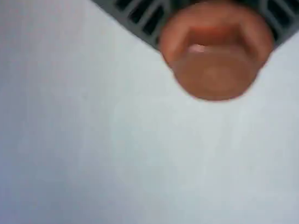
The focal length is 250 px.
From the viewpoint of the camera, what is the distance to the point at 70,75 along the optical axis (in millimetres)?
298

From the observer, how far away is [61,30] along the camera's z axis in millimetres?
299

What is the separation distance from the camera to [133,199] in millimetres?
287

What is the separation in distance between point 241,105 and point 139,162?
0.135 meters

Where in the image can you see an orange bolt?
(215, 59)

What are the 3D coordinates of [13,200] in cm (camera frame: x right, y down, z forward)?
(-16.0, 10.4, 29.3)

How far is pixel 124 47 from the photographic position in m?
0.296

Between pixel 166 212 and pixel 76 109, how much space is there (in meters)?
0.160

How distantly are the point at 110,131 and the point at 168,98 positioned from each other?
0.080 metres

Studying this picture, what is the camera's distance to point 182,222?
28.2 cm

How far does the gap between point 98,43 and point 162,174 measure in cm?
17.2

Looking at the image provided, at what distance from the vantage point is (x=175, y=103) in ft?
0.949

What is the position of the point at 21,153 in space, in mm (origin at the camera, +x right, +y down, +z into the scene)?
(-153, 50, 296)

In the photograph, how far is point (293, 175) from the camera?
279mm

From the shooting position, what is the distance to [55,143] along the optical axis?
0.969 feet
